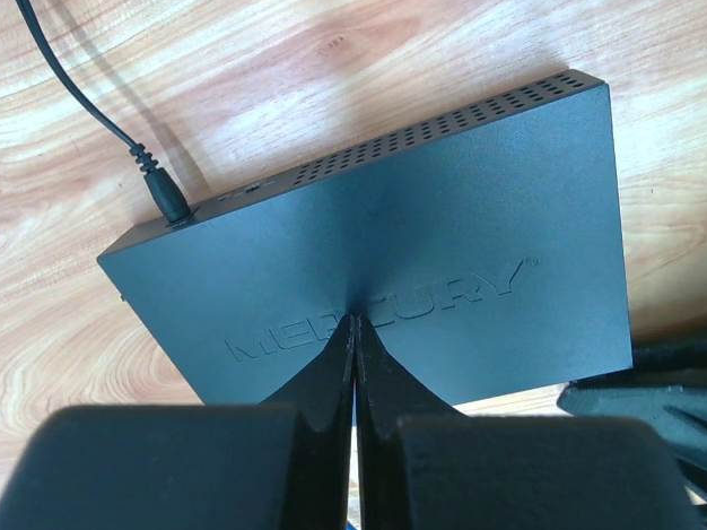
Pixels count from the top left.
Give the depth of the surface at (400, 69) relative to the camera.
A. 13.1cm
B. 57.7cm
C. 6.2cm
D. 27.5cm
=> A
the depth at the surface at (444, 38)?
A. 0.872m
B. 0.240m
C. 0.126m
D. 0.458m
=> C
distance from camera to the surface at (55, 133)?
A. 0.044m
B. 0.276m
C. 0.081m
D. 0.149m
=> D
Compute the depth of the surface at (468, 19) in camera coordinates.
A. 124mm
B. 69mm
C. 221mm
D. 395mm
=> A
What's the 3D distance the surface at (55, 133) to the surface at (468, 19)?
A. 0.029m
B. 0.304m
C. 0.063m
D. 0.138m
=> D
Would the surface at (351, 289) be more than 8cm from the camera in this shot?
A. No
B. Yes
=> B
